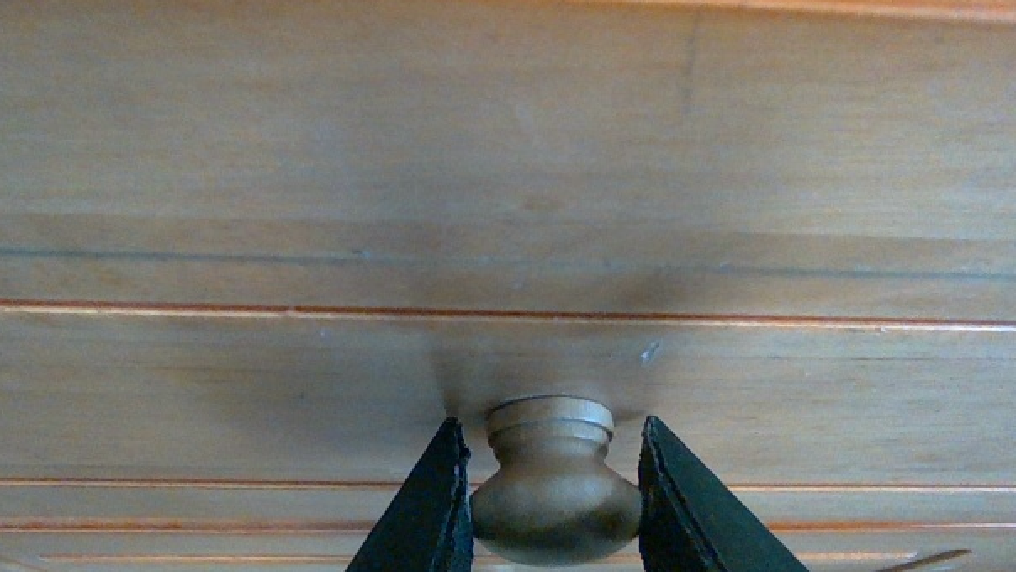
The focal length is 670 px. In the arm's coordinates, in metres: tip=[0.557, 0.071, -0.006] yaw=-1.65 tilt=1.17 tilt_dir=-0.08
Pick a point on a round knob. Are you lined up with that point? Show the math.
Round knob: pixel (554, 507)
Where the gripper would land if it went straight down: (531, 437)
Gap right in the image ≈ 0.001 m
Gap up in the image ≈ -0.014 m
Image right, in the arm's axes = (cos(yaw), sin(yaw)) = (cos(-1.65), sin(-1.65)) = (-0.079, -0.997)
Image up, in the arm's axes = (-sin(yaw), cos(yaw)) = (0.997, -0.079)
Move = gap right · image right + gap up · image up = 0.001 · (-0.079, -0.997) + (-0.014) · (0.997, -0.079) = (-0.014, 0.000) m
Goal = tip + move = (0.557, 0.071) + (-0.014, 0.000) = (0.543, 0.071) m
Distance to move = √((-0.014)² + 0.000²) = 0.014 m
Lined up (within 0.02 m)? 0.014 < 0.02, so yes
